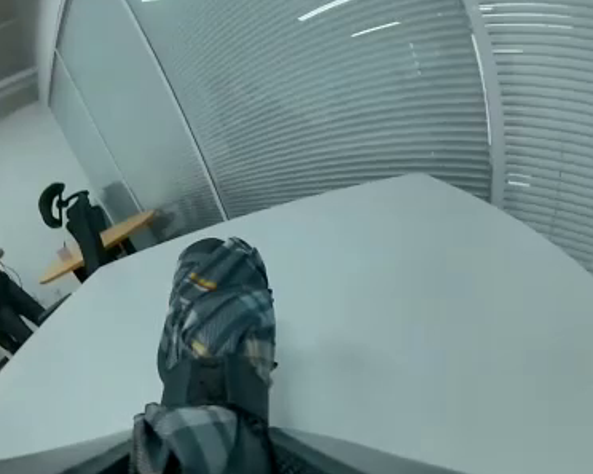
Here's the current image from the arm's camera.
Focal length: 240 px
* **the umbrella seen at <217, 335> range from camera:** 3.6 inches.
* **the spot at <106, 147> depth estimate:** 58.6 inches.
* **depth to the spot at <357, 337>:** 8.1 inches.
